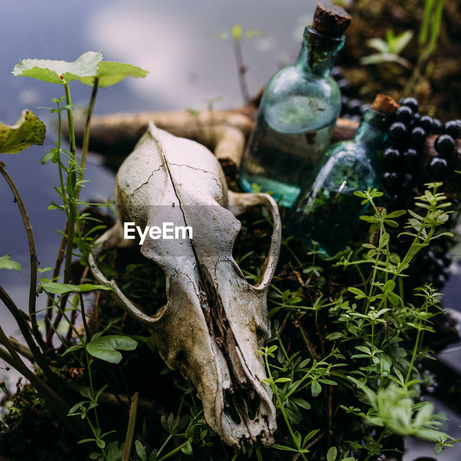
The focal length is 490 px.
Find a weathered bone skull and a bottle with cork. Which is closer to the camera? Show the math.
Weathered bone skull: at (201, 278), depth ≈ 23.8 cm
Bottle with cork: at (341, 182), depth ≈ 29.7 cm
Depths: 23.8 < 29.7
Closer: weathered bone skull
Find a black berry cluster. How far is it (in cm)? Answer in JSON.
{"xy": [408, 180], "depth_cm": 30.0}
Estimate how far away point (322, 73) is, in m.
0.314
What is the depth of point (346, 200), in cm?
29.6
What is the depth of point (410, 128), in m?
0.306
